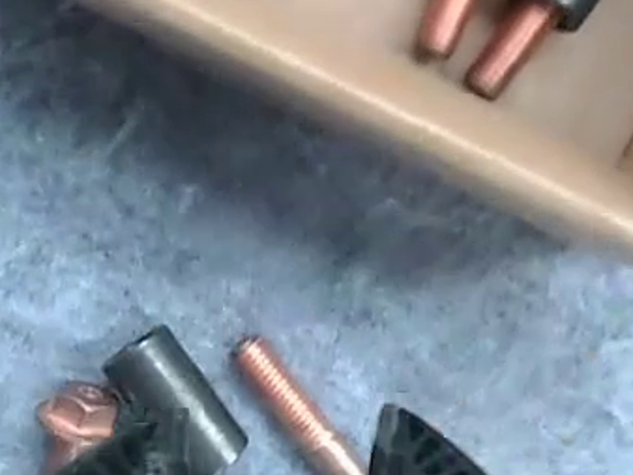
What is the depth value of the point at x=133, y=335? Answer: About 8 in.
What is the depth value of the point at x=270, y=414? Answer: About 8 in.
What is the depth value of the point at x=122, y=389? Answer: About 7 in.
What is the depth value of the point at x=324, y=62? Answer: About 6 in.
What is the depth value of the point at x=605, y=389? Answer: About 8 in.
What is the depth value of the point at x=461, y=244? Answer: About 8 in.
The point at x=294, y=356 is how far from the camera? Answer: The point at x=294, y=356 sits about 8 in away.
